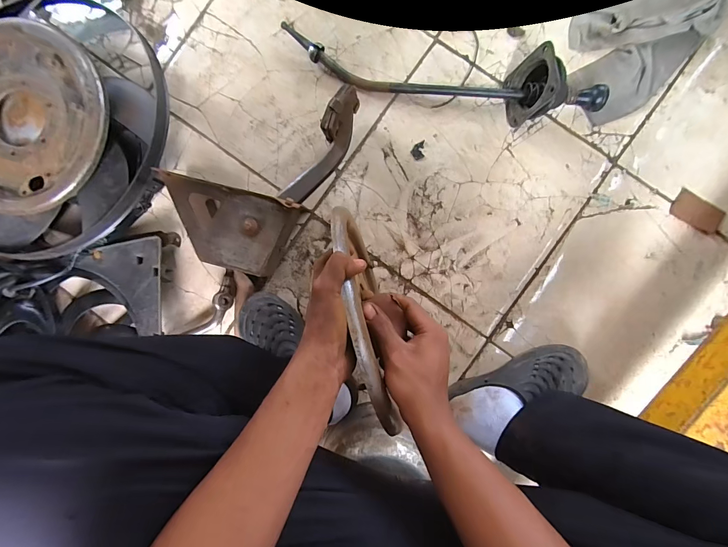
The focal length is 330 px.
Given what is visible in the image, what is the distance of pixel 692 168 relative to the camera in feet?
1.93

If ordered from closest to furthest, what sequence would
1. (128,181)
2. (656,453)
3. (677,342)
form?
(656,453)
(128,181)
(677,342)

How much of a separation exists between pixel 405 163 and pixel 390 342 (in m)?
0.40

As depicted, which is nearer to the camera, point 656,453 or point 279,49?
point 656,453

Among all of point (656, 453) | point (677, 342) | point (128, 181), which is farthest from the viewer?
point (677, 342)

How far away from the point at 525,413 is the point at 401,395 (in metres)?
0.27

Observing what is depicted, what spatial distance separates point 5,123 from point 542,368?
0.94 m

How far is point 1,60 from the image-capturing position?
50.4cm

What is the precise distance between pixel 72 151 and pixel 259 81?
322 mm

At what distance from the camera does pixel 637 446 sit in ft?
1.26

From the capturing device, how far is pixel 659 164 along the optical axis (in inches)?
23.28

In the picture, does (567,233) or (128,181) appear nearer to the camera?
(128,181)

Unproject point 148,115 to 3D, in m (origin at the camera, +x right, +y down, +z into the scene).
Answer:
(-0.343, -0.252, 0.532)

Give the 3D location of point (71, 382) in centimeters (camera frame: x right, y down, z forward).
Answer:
(-23.1, 8.6, 26.3)

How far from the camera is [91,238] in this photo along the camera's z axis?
1.792 ft

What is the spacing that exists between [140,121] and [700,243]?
0.97 m

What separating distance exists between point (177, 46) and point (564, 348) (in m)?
0.87

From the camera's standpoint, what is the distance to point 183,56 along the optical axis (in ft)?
2.02

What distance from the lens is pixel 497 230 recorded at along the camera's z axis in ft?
1.99

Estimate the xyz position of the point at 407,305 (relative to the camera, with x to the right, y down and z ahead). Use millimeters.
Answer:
(47, 35, 359)

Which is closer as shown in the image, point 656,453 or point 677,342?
point 656,453

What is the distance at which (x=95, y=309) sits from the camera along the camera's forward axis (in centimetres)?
62.6

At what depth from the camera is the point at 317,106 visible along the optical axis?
614 mm
